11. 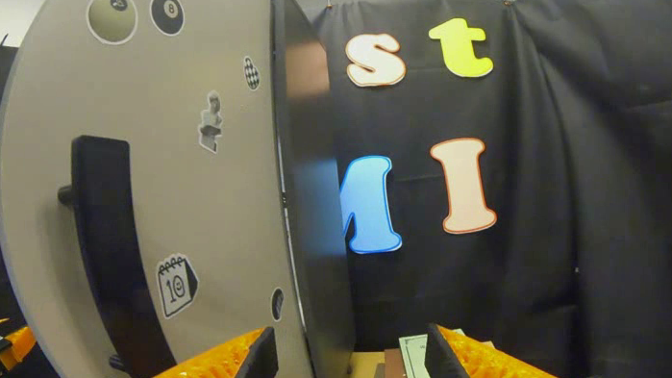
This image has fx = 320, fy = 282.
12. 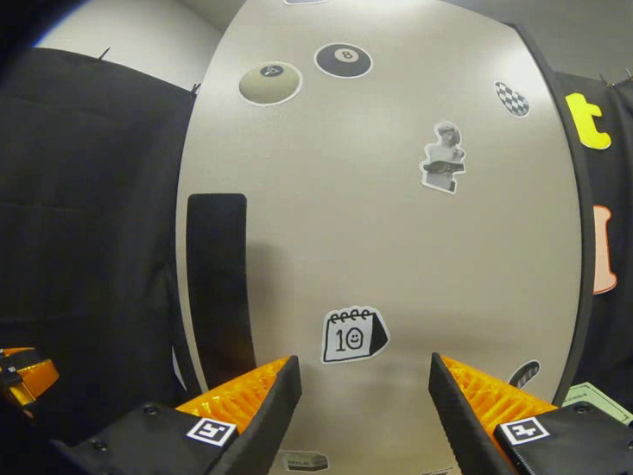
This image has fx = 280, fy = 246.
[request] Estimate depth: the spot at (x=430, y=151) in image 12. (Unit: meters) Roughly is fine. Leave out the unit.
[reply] 0.17
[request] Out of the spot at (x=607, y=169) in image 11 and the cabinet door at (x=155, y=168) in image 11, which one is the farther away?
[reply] spot at (x=607, y=169) in image 11
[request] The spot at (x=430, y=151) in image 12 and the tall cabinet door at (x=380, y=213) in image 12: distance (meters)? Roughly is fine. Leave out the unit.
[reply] 0.06
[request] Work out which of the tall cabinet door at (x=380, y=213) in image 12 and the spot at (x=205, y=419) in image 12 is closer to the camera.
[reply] spot at (x=205, y=419) in image 12
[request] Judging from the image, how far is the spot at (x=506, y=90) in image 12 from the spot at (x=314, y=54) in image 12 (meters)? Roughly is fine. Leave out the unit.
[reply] 0.18
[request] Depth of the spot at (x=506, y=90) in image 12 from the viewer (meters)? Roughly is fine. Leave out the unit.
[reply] 0.18
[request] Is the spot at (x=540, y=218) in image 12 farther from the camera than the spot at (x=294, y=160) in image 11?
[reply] No
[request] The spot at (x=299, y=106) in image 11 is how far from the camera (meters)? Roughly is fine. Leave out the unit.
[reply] 0.45
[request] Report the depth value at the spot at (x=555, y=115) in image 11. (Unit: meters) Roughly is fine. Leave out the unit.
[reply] 0.73
